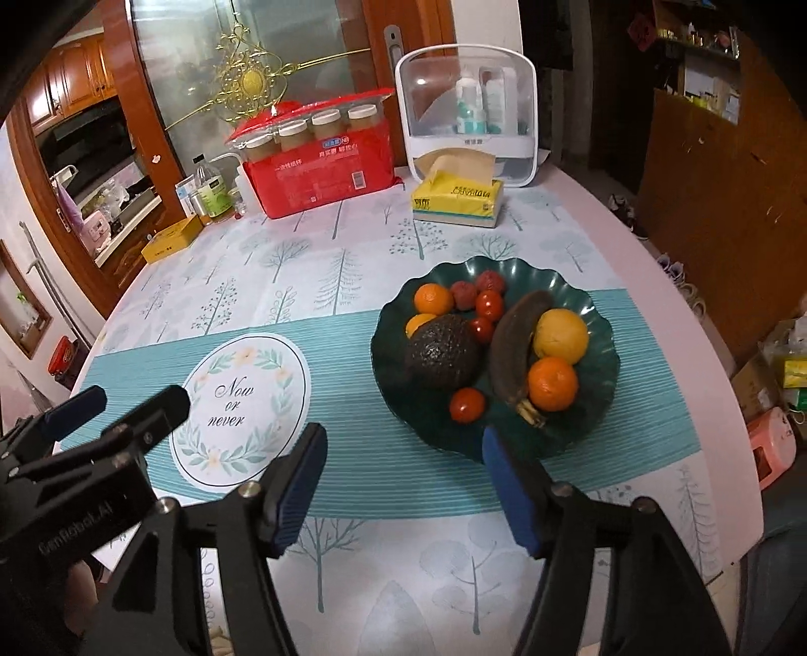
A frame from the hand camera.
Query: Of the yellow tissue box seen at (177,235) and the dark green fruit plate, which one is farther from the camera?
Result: yellow tissue box
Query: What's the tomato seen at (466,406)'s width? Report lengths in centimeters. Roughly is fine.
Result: 3
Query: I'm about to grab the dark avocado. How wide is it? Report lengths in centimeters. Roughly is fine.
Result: 6
